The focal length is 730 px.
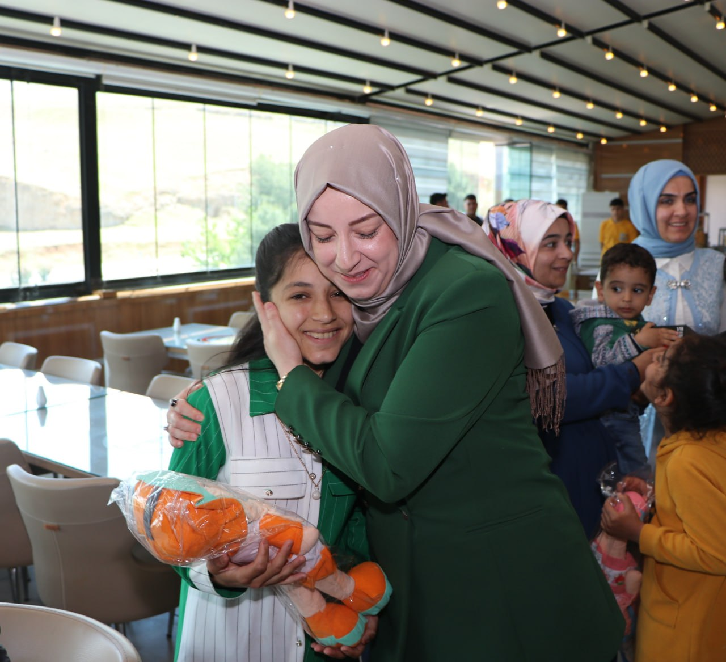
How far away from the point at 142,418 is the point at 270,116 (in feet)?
23.8

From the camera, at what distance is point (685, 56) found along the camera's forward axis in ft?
35.7

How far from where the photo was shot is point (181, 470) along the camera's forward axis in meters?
1.46

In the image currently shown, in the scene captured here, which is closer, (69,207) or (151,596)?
(151,596)

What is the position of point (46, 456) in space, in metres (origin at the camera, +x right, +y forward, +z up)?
(-1.34, 3.09, -0.53)

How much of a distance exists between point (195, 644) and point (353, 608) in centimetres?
40

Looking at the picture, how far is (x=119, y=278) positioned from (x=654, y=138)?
48.4 feet

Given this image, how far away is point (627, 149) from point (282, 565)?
63.5 ft

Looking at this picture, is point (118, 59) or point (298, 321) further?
point (118, 59)

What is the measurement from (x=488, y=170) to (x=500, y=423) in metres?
15.0

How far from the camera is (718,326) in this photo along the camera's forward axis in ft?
10.1

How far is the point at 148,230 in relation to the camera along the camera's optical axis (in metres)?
8.48

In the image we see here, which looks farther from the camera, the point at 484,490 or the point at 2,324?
the point at 2,324

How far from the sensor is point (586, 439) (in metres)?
2.29

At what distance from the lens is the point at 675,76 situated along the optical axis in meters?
12.2

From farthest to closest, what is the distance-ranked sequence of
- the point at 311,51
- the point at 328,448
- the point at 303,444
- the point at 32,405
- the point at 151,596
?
the point at 311,51 > the point at 32,405 > the point at 151,596 > the point at 303,444 > the point at 328,448

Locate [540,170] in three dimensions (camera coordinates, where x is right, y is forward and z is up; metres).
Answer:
(4.11, 16.92, 3.72)

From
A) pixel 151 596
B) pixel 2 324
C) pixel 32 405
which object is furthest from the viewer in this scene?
pixel 2 324

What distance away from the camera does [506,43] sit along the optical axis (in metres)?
8.81

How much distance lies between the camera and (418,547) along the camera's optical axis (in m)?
1.35

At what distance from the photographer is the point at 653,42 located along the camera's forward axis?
996 centimetres

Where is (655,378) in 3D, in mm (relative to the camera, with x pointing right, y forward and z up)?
(836, 2084, -136)

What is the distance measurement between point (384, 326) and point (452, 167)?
1337cm
